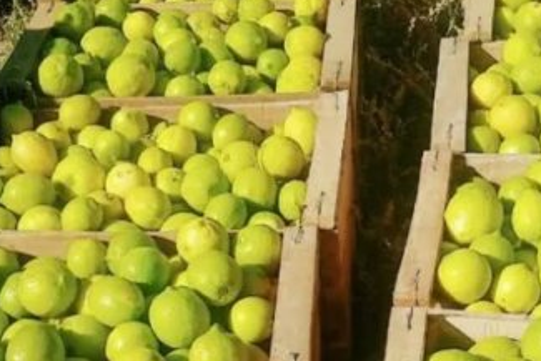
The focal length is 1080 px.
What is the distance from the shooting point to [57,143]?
3.83 m

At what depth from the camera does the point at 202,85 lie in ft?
13.4

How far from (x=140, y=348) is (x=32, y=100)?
144cm

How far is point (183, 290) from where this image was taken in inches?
118

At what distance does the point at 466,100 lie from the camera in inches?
145

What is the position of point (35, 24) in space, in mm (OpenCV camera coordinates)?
(-947, -632, 4501)

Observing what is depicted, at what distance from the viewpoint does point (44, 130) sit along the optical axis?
152 inches

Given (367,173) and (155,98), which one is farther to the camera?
(367,173)

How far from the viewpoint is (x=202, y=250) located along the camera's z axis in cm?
316

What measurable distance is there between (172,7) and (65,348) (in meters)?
1.93

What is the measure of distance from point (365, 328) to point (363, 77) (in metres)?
1.59

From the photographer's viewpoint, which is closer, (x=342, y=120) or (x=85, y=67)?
(x=342, y=120)

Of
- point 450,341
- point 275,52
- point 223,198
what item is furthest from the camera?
point 275,52

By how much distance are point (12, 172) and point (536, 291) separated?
1.84 meters

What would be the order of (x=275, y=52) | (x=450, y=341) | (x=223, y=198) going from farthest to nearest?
(x=275, y=52)
(x=223, y=198)
(x=450, y=341)

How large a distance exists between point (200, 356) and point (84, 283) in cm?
52

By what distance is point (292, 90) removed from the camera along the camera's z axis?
3.95 metres

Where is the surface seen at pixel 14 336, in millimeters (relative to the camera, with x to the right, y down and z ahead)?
(-684, 419, 2948)

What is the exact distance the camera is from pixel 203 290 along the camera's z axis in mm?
3021

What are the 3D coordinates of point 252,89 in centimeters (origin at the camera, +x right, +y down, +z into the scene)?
(-7, -34, 411)

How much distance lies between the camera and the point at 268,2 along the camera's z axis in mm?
4501

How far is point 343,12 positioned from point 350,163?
78 cm

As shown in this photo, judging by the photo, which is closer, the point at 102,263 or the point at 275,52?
the point at 102,263
